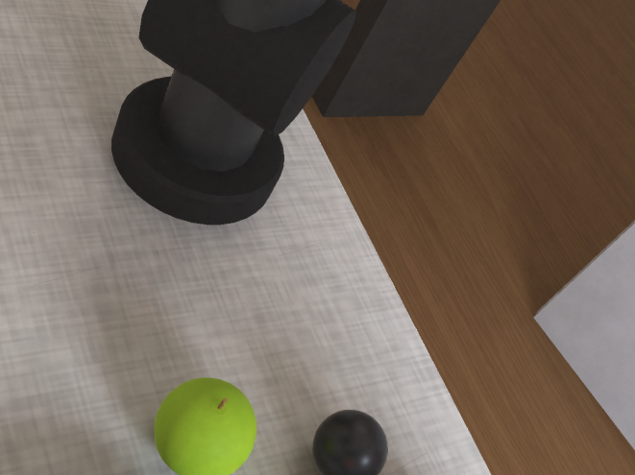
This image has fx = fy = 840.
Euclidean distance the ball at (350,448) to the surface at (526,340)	119.1 cm
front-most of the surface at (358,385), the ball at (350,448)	the ball at (350,448)
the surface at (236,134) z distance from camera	61.6 cm
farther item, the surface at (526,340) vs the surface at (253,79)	the surface at (526,340)
